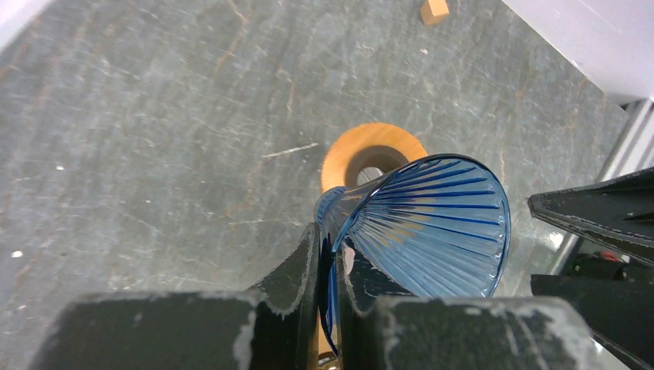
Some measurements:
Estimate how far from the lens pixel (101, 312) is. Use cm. 3 centimetres.
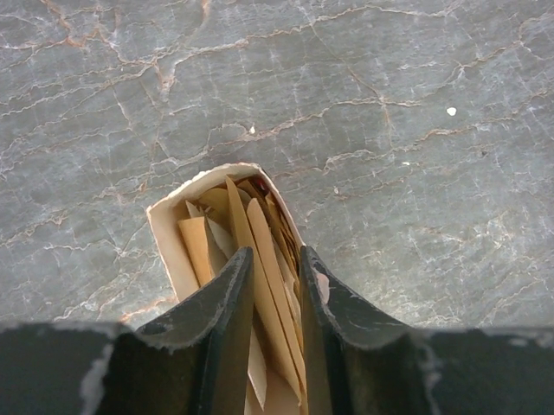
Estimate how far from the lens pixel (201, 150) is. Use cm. 29 centimetres.
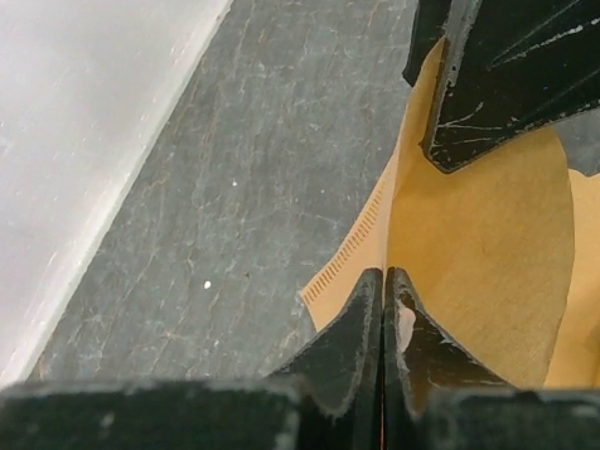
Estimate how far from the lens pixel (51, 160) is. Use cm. 57 centimetres.
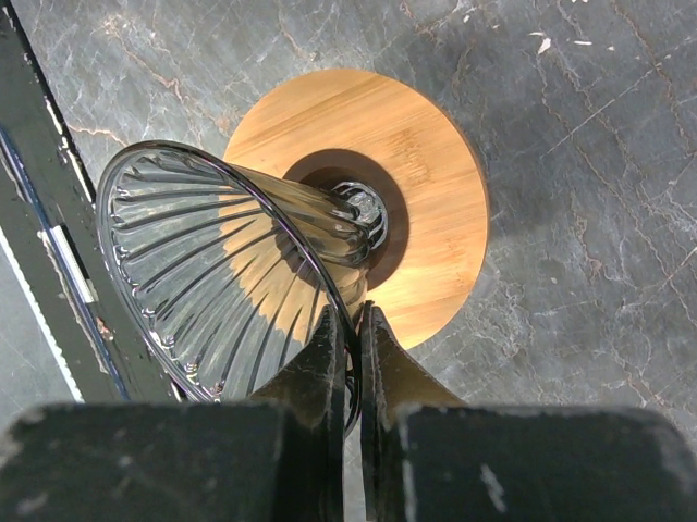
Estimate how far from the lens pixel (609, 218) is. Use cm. 24 centimetres.
